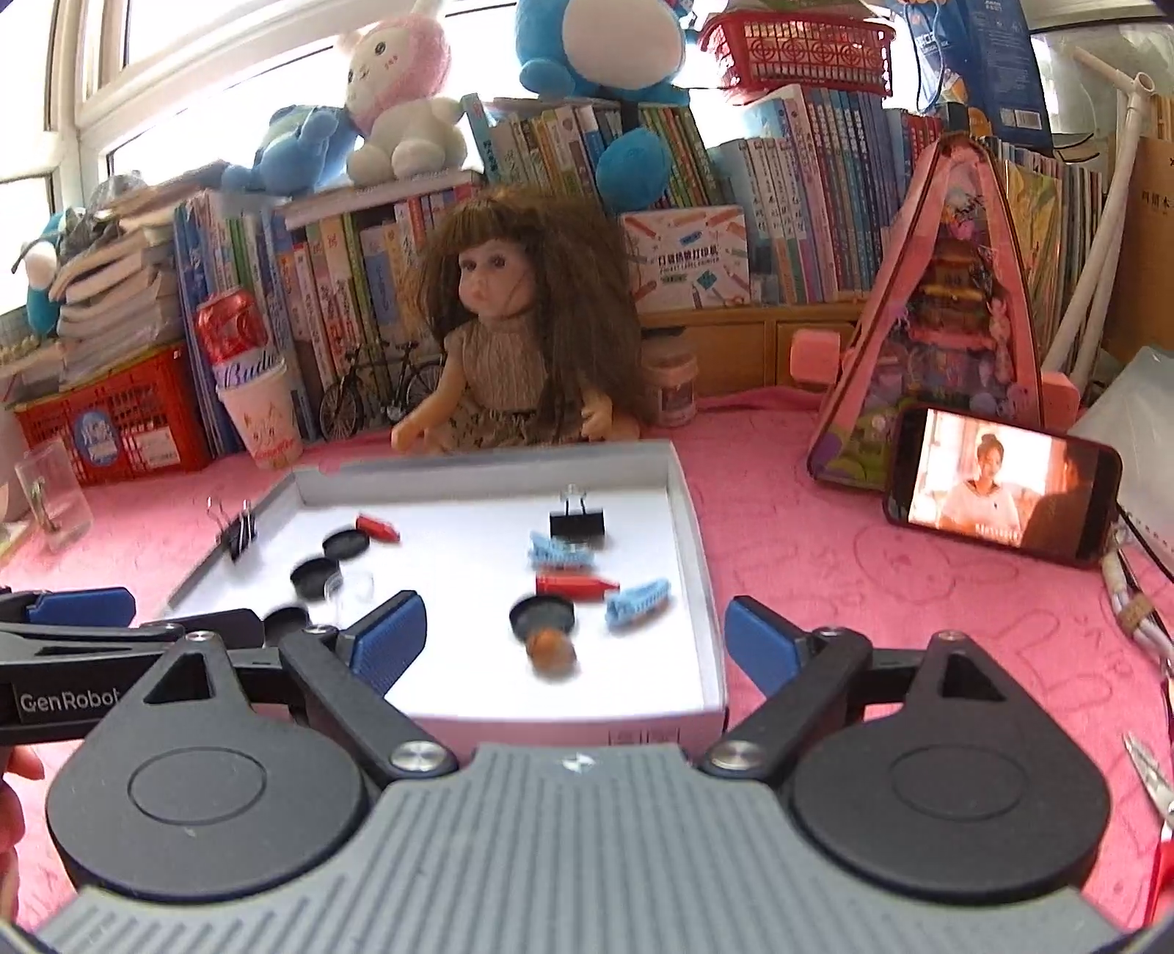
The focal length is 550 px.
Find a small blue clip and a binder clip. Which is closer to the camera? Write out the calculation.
Small blue clip: at (625, 607), depth ~ 26.8 cm
Binder clip: at (580, 525), depth ~ 33.1 cm
Depths: 26.8 < 33.1
Answer: small blue clip
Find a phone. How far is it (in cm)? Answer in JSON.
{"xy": [1029, 492], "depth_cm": 25.8}
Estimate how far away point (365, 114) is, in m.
0.50
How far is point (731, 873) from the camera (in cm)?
3.8
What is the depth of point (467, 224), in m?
0.38
